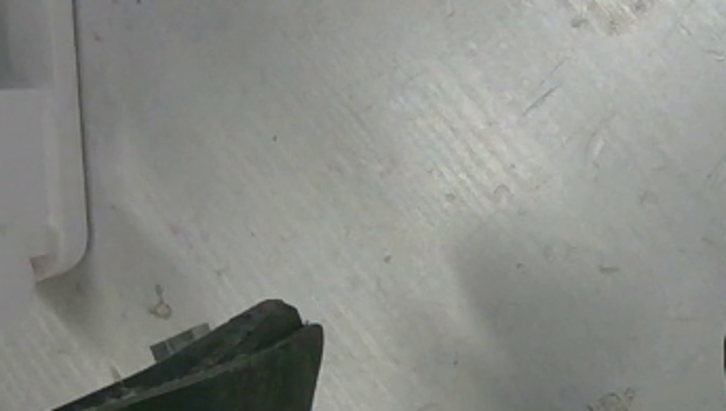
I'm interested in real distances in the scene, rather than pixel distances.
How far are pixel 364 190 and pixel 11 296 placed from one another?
0.078m

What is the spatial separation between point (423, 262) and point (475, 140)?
0.028 m

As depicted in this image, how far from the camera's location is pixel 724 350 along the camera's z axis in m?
0.156

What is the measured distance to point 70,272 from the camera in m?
0.234

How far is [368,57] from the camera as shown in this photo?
19.3cm

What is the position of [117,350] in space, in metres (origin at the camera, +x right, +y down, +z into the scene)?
(-0.057, 0.035, 0.231)

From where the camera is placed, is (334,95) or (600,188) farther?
(334,95)

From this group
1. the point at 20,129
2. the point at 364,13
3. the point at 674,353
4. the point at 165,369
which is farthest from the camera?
the point at 20,129

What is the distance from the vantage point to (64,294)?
235 mm

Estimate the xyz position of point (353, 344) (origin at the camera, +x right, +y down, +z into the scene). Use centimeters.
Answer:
(-0.1, 3.0, 20.3)

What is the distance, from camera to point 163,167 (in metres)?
0.218

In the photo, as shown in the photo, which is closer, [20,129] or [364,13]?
[364,13]

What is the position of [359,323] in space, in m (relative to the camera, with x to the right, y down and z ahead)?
(0.000, 0.025, 0.201)

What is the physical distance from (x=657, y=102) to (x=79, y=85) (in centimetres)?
13.3

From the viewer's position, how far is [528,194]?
0.594ft

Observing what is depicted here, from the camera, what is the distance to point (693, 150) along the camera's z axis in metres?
0.165

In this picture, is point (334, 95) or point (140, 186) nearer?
point (334, 95)

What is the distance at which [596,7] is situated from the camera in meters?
0.170

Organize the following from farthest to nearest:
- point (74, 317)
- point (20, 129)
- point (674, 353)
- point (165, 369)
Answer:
point (74, 317) > point (20, 129) > point (674, 353) > point (165, 369)

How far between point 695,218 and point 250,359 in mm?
91

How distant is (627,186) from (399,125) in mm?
49

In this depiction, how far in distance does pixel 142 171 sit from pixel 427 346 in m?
0.078

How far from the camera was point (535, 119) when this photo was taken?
0.178 m
